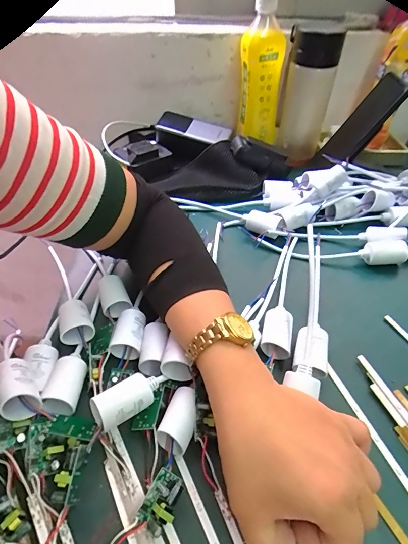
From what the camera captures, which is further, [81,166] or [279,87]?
[279,87]

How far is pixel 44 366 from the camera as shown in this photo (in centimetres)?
28.4

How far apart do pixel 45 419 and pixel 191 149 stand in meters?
0.47

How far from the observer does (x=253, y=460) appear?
19.7cm

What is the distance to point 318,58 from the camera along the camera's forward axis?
471 mm

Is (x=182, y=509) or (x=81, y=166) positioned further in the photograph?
(x=81, y=166)

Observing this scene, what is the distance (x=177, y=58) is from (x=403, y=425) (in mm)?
599

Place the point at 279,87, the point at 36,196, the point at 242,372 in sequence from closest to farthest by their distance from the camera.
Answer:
the point at 242,372 → the point at 36,196 → the point at 279,87

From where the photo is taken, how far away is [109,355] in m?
0.30

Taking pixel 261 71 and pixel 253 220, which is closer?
pixel 253 220

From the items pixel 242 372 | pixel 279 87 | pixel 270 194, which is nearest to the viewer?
pixel 242 372

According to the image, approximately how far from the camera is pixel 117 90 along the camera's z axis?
56.1 cm

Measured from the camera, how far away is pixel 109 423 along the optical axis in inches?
9.39

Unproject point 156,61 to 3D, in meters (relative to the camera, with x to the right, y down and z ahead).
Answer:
(-0.081, -0.360, 0.555)

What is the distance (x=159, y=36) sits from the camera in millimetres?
541

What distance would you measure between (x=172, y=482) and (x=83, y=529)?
0.07 metres

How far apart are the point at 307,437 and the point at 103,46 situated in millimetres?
627

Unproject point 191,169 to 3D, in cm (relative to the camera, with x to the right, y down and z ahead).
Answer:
(-2.3, -17.9, 57.0)

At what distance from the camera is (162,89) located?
566 mm

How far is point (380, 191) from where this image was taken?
0.46 meters

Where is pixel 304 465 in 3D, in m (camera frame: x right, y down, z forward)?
(0.058, 0.111, 0.187)

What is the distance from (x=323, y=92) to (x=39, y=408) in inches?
23.41

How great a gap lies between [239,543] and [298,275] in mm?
277
